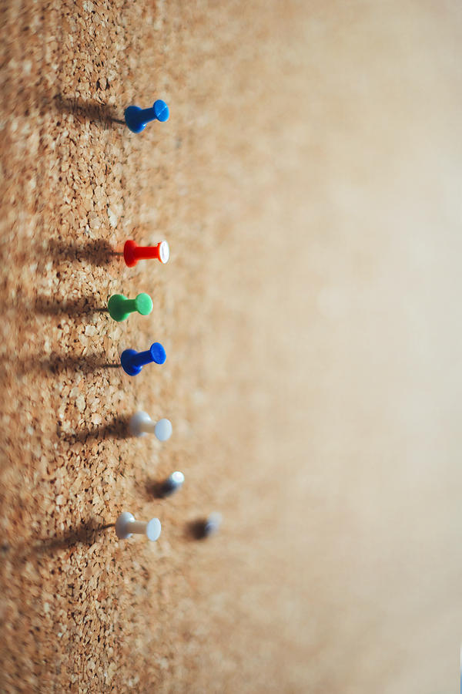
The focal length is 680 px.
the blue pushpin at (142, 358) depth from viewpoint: 18.5 centimeters
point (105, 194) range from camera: 19.3 centimeters
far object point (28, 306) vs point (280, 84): point (280, 84)
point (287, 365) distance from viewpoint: 26.7 centimeters
